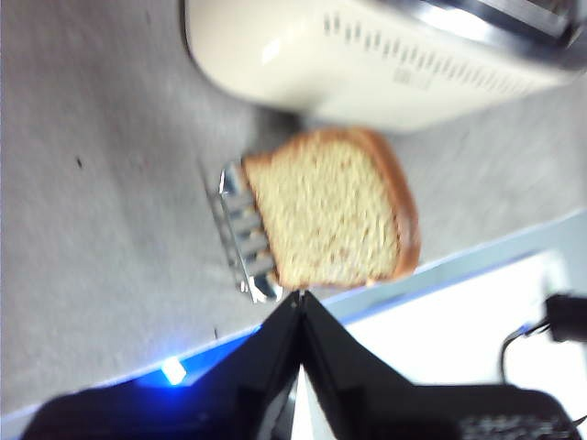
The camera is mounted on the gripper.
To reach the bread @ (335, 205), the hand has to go right.
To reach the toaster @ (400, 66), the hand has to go right.
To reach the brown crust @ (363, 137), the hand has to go right.
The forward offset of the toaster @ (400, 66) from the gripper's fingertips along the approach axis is 17.7 cm.
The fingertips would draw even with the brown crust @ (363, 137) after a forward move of 15.7 cm.
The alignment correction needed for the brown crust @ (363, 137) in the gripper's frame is 3.8 cm to the right and 2.8 cm up.
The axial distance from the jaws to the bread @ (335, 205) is 15.9 cm.
